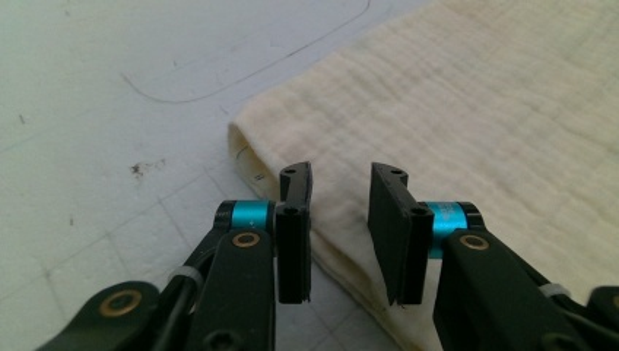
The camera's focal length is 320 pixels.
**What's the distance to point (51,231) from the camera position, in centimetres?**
10.8

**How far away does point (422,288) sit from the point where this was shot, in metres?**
0.075

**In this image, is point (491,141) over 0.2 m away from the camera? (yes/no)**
no

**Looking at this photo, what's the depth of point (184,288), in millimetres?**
63

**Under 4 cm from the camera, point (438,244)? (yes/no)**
no

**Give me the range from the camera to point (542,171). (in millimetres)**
130

